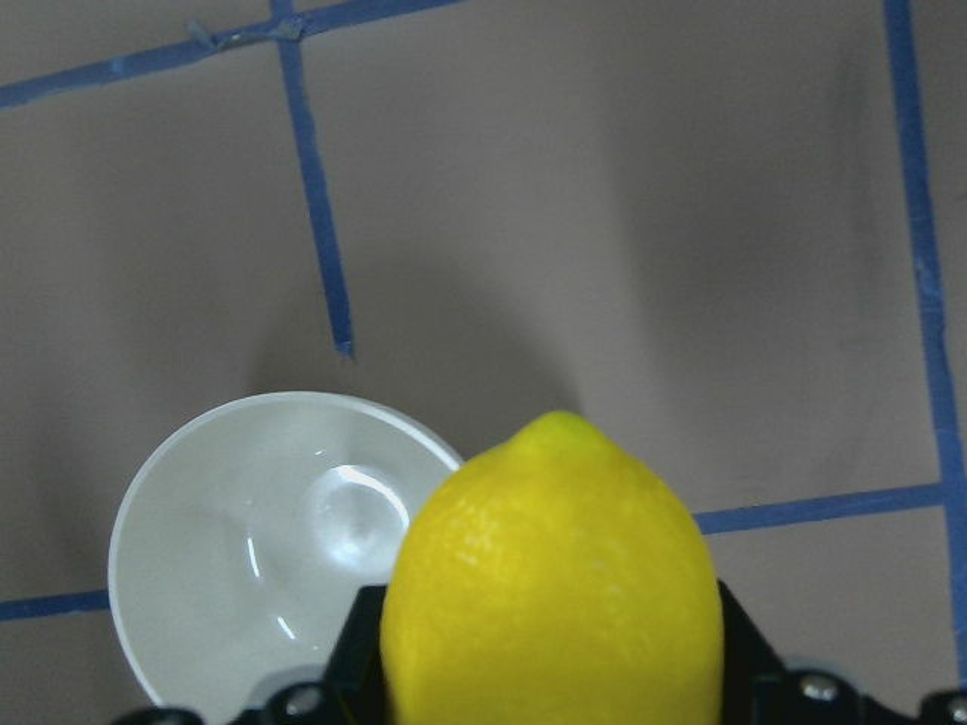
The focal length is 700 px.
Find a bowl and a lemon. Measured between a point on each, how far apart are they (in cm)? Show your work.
Bowl: pixel (274, 506), depth ≈ 31.7 cm
Lemon: pixel (552, 597), depth ≈ 12.0 cm
Gap in the image plane ≈ 11.0 cm
Depth gap = 31.7 − 12.0 = 19.7 cm
Distance = √(gap in the image plane² + depth gap²) = √(11.0² + 19.7²) = 22.6 cm
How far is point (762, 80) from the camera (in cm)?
28.0
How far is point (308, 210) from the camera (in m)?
0.307
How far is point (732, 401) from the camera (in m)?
0.298
